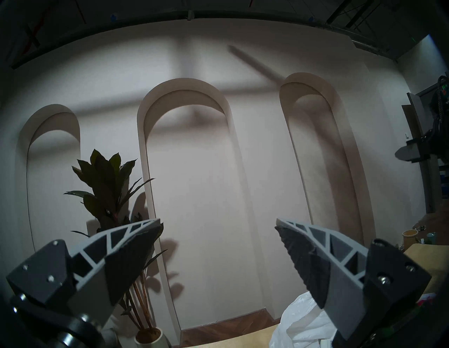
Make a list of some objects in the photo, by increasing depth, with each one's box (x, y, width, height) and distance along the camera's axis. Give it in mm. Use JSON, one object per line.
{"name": "white plastic bag", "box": [269, 292, 68, 56], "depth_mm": 300}
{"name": "green potted plant", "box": [65, 149, 103, 199], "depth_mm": 959}

